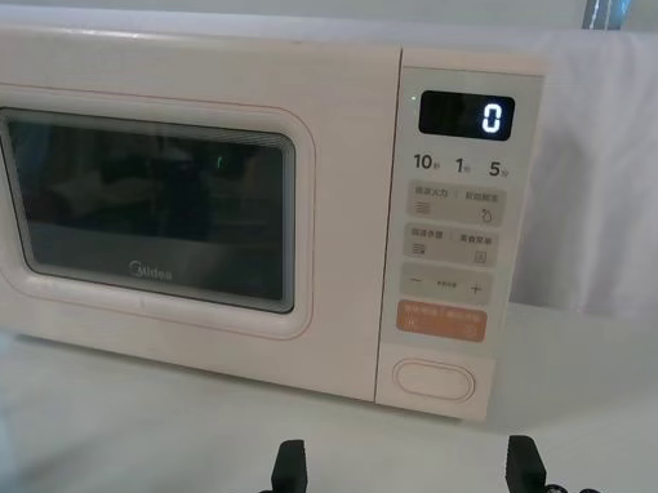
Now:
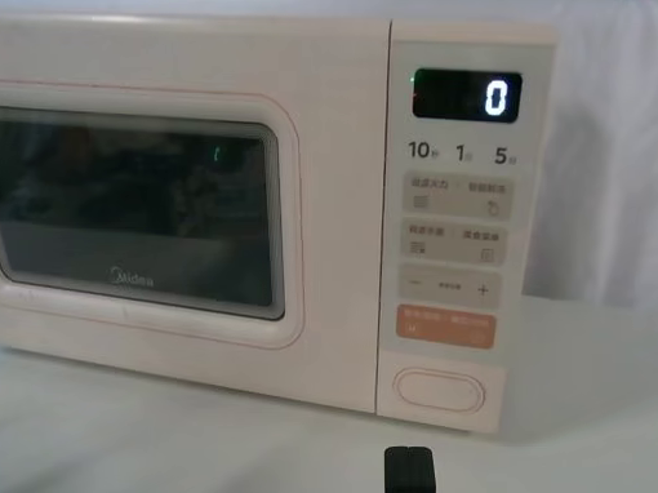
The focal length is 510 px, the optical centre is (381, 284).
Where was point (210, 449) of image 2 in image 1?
[221, 431]
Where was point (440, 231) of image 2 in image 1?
[439, 234]
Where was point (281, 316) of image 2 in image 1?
[291, 310]
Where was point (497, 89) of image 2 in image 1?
[493, 111]
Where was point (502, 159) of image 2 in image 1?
[496, 172]
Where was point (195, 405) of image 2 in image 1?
[205, 393]
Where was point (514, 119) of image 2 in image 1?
[507, 137]
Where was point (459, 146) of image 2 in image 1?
[459, 159]
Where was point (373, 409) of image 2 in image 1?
[372, 398]
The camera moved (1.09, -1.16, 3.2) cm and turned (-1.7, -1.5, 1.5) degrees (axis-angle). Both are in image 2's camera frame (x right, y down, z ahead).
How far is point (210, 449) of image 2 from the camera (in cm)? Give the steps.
In image 1: (221, 431)
Lens distortion: small
With the camera's turn undone = (221, 431) rotated by (1.7, 1.5, -1.5) degrees = (240, 418)
Shift in y = 418 - 449 = -31 px
Pixels from centre = 418 - 284 = 134 px
Depth = (focal length × move down - pixels from centre × move ahead) / shift = (510 × (-1.16) - 134 × 3.2) / (-31) = (-591.6 - 428.8) / (-31) = -1020.4 / (-31) = 32.9 cm
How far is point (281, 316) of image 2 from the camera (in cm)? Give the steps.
In image 1: (291, 310)
Lens distortion: small
With the camera's turn undone = (291, 310) rotated by (1.7, 1.5, -1.5) degrees = (305, 297)
Shift in x = 305 - 281 = 24 px
Pixels from centre = 305 - 381 = -76 px
Depth = (focal length × move right - pixels from centre × move ahead) / shift = (510 × 1.09 - (-76) × 3.2) / 24 = (555.9 - (-243.2)) / 24 = 799.1 / 24 = 33.3 cm
